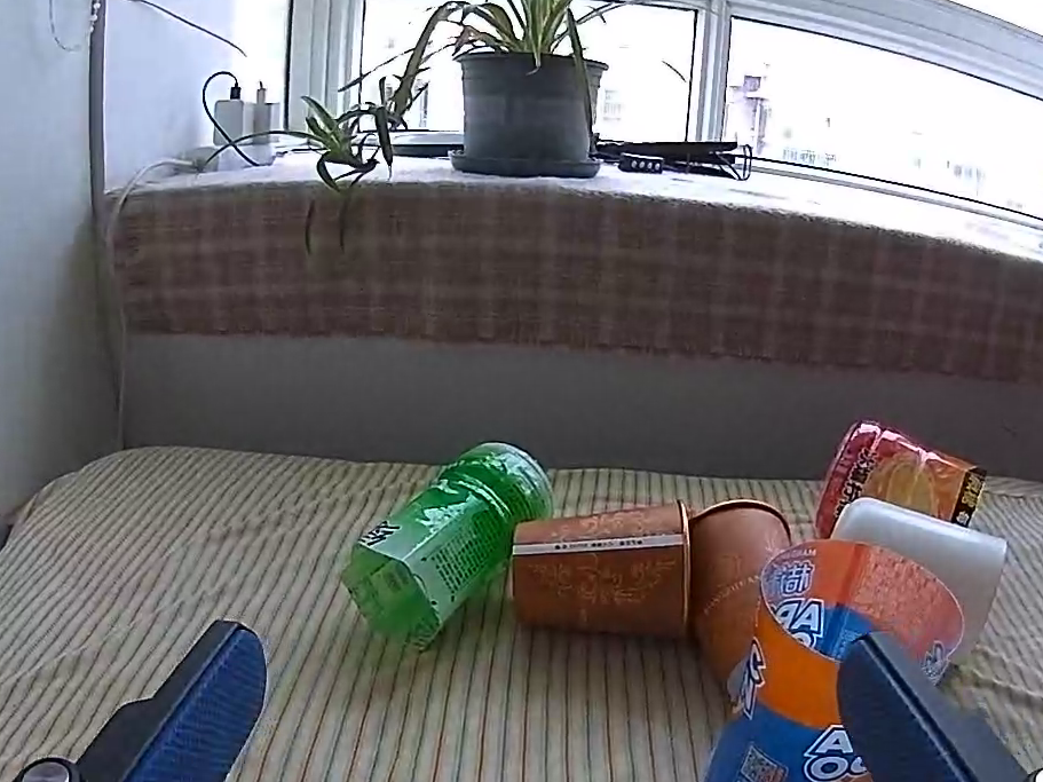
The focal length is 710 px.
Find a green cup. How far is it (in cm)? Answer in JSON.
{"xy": [445, 547], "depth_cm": 33.3}
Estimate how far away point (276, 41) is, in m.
1.002
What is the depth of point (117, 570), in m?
0.360
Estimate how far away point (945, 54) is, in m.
1.114
